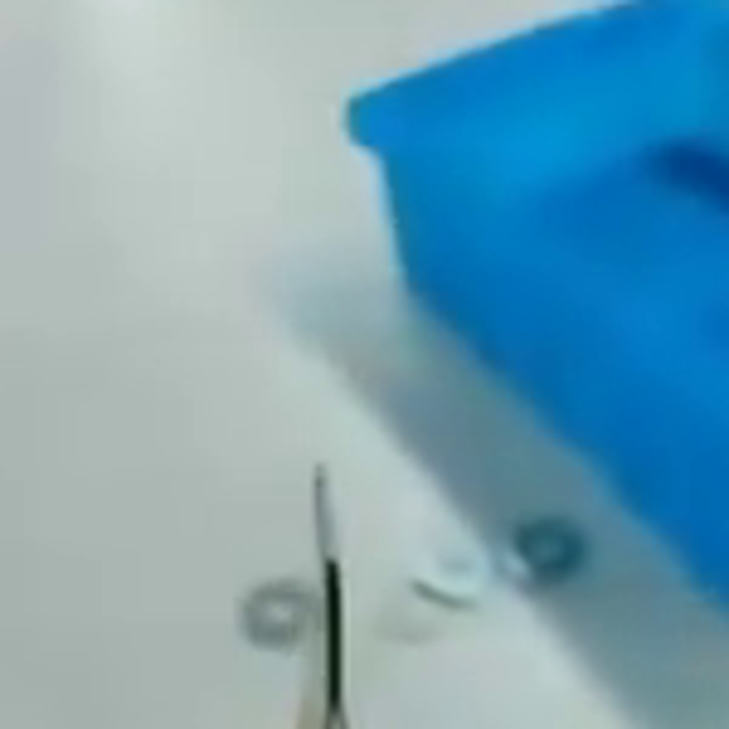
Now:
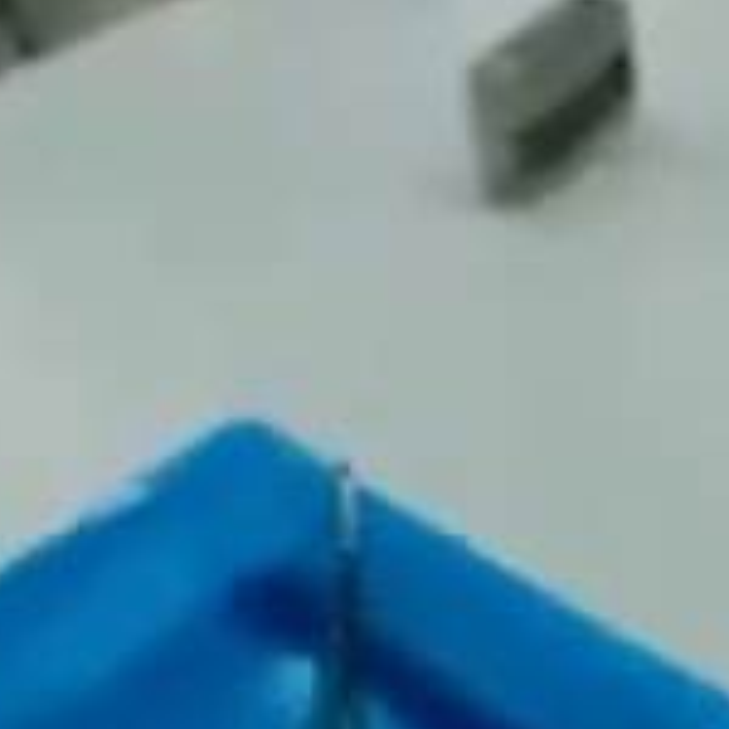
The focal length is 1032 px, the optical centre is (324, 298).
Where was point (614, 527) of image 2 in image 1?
out of view
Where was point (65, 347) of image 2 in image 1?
out of view
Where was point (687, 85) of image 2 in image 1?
out of view
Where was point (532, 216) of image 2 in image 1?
out of view
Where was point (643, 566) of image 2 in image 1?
out of view
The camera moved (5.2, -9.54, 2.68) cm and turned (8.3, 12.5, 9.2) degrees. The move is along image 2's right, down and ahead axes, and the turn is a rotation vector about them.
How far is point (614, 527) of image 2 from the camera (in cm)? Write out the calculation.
Match in image 1: out of view, so can't triangulate
Depth by eye: about 29.4 cm
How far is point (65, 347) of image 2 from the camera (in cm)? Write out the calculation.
Match in image 1: out of view, so can't triangulate
Depth by eye: about 43.9 cm
